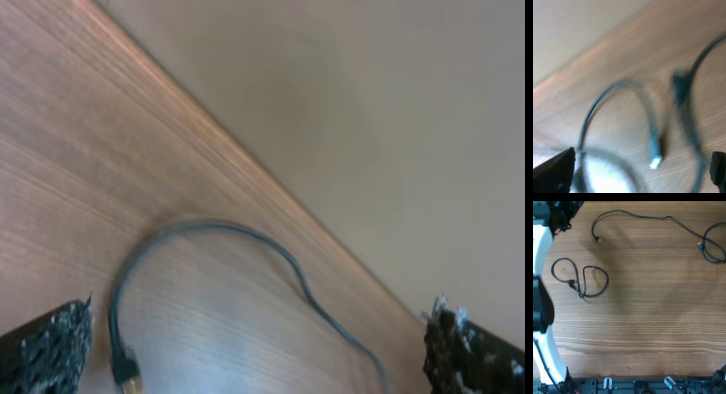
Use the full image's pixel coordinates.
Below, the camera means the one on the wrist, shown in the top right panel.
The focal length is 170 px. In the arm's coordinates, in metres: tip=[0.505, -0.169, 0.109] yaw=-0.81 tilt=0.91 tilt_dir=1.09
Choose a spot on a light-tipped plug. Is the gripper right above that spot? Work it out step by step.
Light-tipped plug: at (656, 160)
Where the gripper would land: (686, 166)
Gap right in the picture ≈ -0.034 m
Gap up in the picture ≈ 0.006 m
Picture right, in the arm's axes = (cos(yaw), sin(yaw)) = (cos(-0.81), sin(-0.81)) = (0.689, -0.724)
Picture up, in the arm's axes = (-sin(yaw), cos(yaw)) = (0.724, 0.689)
Move = gap right × picture right + gap up × picture up = -0.034 × (0.689, -0.724) + 0.006 × (0.724, 0.689) = (-0.019, 0.029) m
Target = tip + move = (0.505, -0.169) + (-0.019, 0.029) = (0.486, -0.140) m
Length of the move = √((-0.019)² + 0.029²) = 0.035 m
Lined up (within 0.02 m)? 0.035 ≥ 0.02, so no
